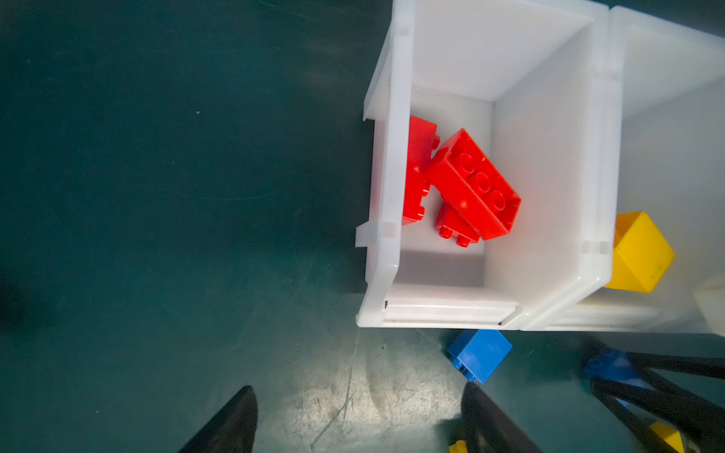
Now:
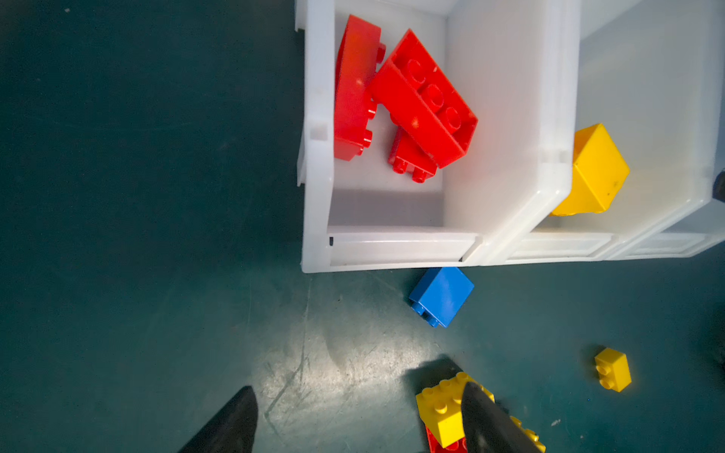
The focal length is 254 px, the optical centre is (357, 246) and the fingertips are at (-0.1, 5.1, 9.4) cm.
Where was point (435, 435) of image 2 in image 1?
out of view
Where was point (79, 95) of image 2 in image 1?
[197, 172]
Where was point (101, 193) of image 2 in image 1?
[204, 247]
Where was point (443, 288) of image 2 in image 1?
[482, 347]
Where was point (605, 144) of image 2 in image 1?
[648, 230]
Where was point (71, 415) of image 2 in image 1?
[161, 425]
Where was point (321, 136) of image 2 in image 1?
[391, 234]
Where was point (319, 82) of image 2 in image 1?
[392, 193]
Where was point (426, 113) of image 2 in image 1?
[473, 198]
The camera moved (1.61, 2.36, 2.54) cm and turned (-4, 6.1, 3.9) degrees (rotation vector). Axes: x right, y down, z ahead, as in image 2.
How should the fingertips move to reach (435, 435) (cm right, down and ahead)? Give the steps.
Match in image 1: out of view, so can't triangulate
Depth ≈ 18.1 cm
Right of the camera ≈ 5.6 cm
Down from the camera ≈ 12.5 cm
From the fingertips = (right, down, depth) - fingertips = (5.6, 12.5, 18.1) - (-0.1, 5.1, 9.4) = (5.7, 7.4, 8.7) cm
Between the fingers? no
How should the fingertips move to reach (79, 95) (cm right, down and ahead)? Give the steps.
Match in image 1: (197, 172)
Lens distortion: small
Without the rotation = (197, 172) rotated by (4, -6.1, -3.9) degrees = (146, 159)
Disparity in x = 146 - 79 = 67 px
Pixels from centre = 146 - 357 = -211 px
Depth = (focal length × move right - pixels from centre × move ahead) / disparity = (254 × 1.61 - (-211) × 2.54) / 67 = (408.94 - (-535.94)) / 67 = 944.88 / 67 = 14.1 cm
Right of the camera ≈ -15.4 cm
Down from the camera ≈ -7.9 cm
From the fingertips = (right, down, depth) - fingertips = (-15.4, -7.9, 14.1) - (-0.1, 5.1, 9.4) = (-15.3, -13.0, 4.7) cm
Between the fingers? no
